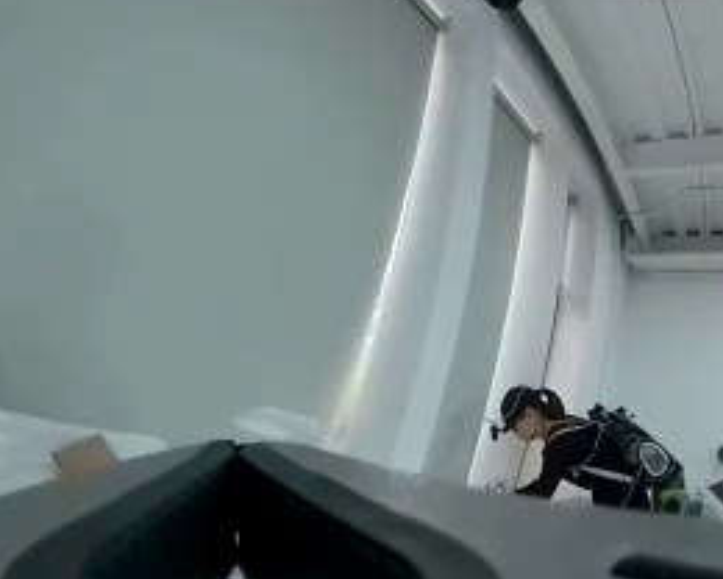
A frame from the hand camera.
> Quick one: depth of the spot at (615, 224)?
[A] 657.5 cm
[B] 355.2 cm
B
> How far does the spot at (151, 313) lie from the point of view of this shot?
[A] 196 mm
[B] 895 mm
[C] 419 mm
B
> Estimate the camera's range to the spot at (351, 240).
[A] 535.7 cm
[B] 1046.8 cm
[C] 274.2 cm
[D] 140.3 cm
D
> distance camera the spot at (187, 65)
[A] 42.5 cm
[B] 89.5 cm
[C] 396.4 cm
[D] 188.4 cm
B
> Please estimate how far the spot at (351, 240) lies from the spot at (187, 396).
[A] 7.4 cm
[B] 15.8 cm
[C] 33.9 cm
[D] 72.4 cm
D
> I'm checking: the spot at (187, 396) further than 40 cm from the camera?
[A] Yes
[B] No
A
